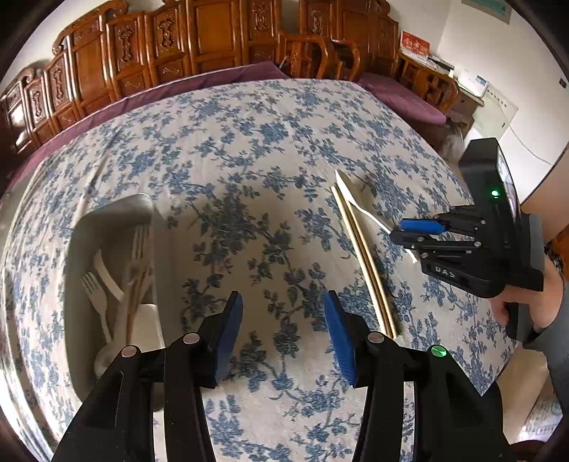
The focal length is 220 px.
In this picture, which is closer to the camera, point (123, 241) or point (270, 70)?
point (123, 241)

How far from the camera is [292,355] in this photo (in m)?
0.182

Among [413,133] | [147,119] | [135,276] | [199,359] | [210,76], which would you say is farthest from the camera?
[210,76]

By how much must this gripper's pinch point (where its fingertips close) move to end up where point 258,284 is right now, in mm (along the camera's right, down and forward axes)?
(-25, 7, 83)

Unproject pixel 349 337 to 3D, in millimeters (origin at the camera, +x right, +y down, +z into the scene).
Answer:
(27, 40, 83)

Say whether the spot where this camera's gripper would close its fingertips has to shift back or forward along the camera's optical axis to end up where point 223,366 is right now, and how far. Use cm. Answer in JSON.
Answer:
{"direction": "back", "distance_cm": 5.5}

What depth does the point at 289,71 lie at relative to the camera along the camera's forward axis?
78.8 cm

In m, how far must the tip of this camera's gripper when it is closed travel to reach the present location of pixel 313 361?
0.095

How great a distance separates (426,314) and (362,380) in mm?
199

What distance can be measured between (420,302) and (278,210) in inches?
8.05

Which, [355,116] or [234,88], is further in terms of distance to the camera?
[234,88]

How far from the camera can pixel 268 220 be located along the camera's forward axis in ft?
0.827

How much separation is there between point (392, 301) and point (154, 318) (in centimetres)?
24.2

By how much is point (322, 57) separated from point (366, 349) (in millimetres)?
802

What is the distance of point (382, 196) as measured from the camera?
0.943 ft

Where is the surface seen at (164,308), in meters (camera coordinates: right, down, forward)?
(-0.098, 0.055, 0.155)

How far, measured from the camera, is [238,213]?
0.254m

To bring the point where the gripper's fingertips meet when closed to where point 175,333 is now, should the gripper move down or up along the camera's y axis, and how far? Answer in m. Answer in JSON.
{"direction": "down", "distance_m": 0.043}

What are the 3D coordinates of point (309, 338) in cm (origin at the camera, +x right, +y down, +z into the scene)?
(2.4, 9.0, 19.1)

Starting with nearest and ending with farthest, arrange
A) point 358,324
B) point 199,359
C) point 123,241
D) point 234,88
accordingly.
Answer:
point 199,359 < point 358,324 < point 123,241 < point 234,88

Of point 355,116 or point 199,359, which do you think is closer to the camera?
point 199,359

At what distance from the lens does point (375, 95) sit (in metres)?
0.689

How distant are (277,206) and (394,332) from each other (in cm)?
19.6

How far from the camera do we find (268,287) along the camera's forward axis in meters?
0.213

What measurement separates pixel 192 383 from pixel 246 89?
581 mm

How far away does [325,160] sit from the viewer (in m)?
0.315

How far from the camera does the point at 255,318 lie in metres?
0.197
